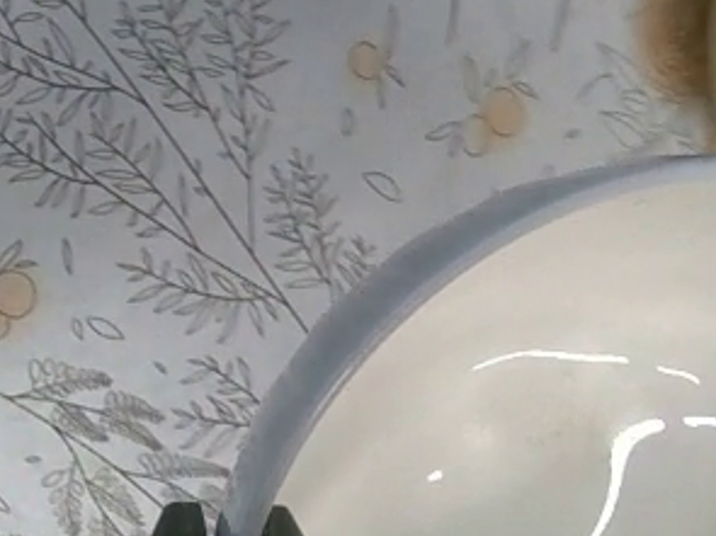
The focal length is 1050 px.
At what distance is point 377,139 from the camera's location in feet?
0.835

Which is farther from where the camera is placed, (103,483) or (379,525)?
(103,483)

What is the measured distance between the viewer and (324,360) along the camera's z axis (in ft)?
0.400

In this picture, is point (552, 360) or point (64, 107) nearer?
point (552, 360)

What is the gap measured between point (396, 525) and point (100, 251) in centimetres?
9.7

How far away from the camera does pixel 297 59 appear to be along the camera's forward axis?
0.791ft

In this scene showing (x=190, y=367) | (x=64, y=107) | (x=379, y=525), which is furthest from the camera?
(x=190, y=367)

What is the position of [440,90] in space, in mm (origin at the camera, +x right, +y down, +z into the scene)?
(19, -42, 262)

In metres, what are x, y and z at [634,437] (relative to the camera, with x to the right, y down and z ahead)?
(0.045, 0.028, 0.176)

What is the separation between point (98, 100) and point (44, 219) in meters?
0.027

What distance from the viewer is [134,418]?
0.231 meters

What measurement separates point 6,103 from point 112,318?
0.050m

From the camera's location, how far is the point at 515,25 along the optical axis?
0.271m

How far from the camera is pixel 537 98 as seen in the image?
278 mm

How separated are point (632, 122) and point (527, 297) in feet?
0.494

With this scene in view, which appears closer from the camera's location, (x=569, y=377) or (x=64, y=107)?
(x=569, y=377)

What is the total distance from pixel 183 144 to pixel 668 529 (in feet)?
0.414

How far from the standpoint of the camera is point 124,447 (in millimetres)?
231

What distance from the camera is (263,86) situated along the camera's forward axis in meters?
0.238

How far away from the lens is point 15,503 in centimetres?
21.9

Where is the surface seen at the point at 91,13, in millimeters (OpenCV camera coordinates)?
(-55, -52, 215)

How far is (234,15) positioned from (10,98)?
52mm

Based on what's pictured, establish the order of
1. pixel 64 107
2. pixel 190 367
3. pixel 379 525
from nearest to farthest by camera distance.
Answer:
pixel 379 525, pixel 64 107, pixel 190 367
